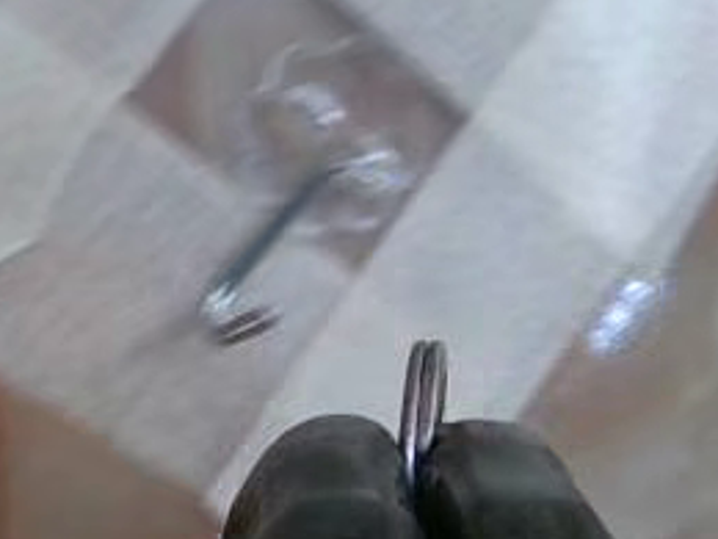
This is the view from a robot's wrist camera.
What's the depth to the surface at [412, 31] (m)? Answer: 0.131 m
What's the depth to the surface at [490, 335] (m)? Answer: 0.146 m
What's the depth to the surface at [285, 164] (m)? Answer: 0.129 m
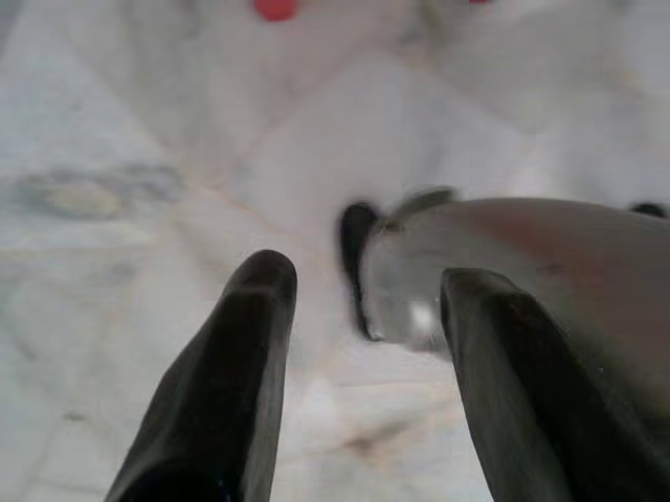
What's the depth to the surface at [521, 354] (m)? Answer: 0.065 m
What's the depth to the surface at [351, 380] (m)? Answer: 0.641 m
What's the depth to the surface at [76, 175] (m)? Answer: 0.620 m
